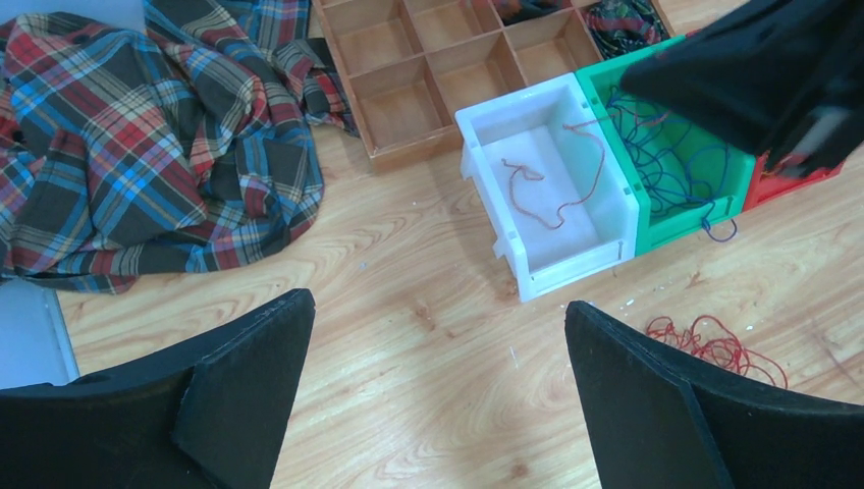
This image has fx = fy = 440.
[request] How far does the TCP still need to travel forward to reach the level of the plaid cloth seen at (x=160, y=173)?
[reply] Close to 22.1 centimeters.
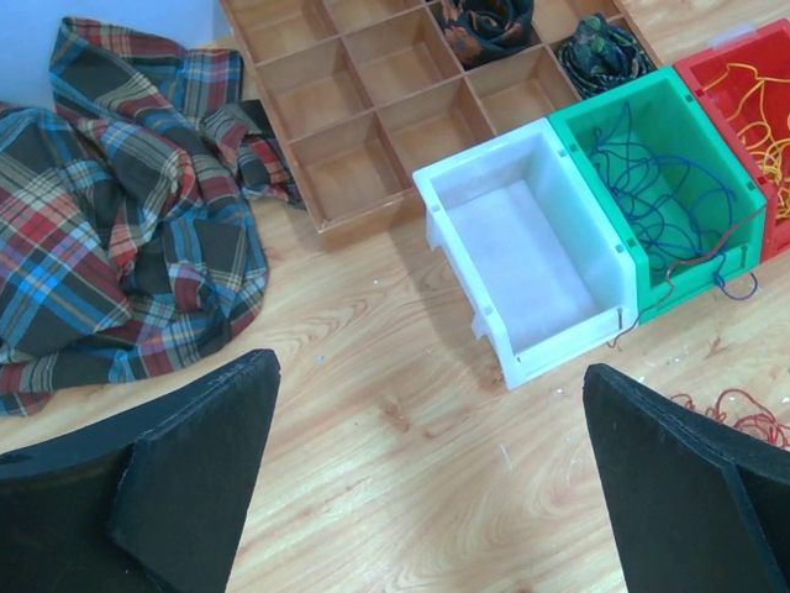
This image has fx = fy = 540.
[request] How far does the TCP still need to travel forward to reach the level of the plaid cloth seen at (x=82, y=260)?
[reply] Close to 20.4 centimeters.
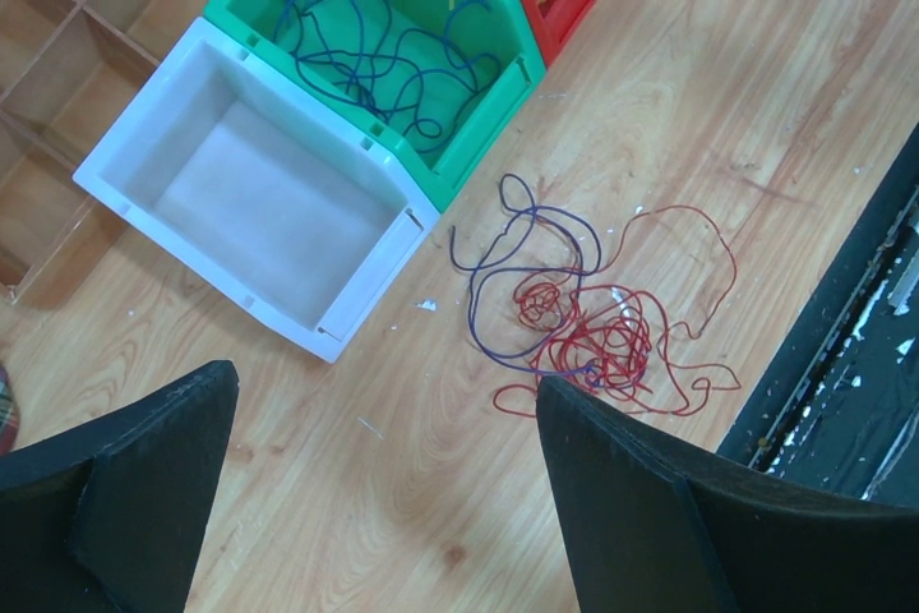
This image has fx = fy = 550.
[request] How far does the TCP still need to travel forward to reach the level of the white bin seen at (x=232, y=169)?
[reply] Close to 24.3 centimeters.
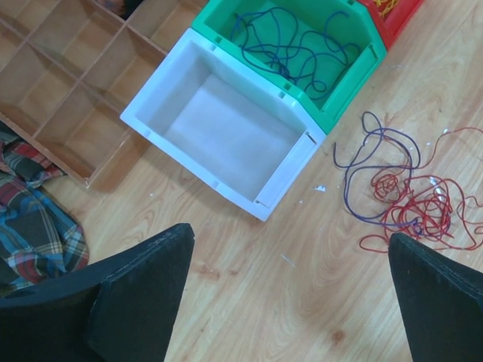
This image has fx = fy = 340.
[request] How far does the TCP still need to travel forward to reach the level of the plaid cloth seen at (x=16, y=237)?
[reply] Close to 12.2 centimeters.
